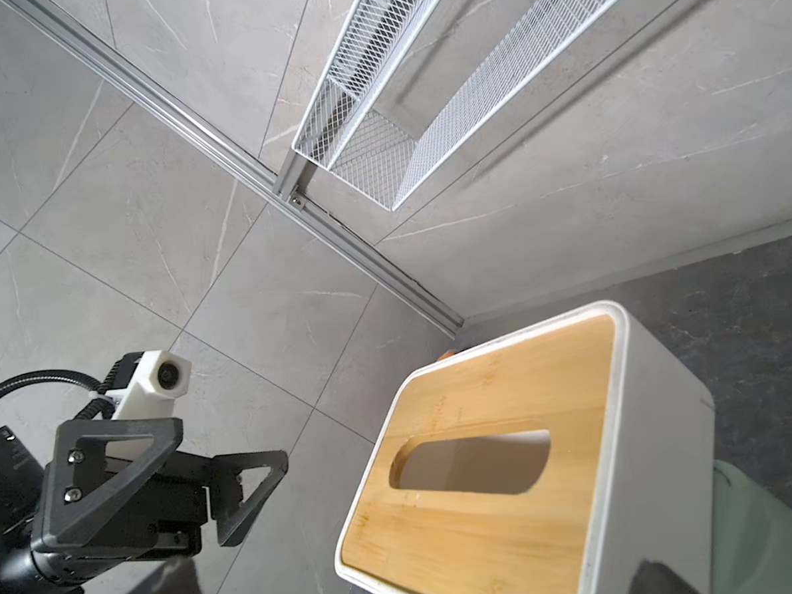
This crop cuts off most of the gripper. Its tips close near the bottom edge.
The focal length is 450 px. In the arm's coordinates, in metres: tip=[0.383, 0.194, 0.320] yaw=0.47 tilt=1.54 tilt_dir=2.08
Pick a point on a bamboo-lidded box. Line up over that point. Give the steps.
Bamboo-lidded box: at (548, 415)
Spot straight below the gripper: below the image
Gap right in the image ≈ 0.012 m
Gap up in the image ≈ 0.081 m
Image right, in the arm's axes = (cos(yaw), sin(yaw)) = (cos(0.47), sin(0.47)) = (0.892, 0.453)
Image up, in the arm's axes = (-sin(yaw), cos(yaw)) = (-0.453, 0.892)
Move = gap right · image right + gap up · image up = 0.012 · (0.892, 0.453) + 0.081 · (-0.453, 0.892) = (-0.026, 0.078) m
Goal = tip + move = (0.383, 0.194) + (-0.026, 0.078) = (0.357, 0.272) m
Length of the move = √((-0.026)² + 0.078²) = 0.082 m
Already lined up (within 0.02 m)? 0.082 ≥ 0.02, so no
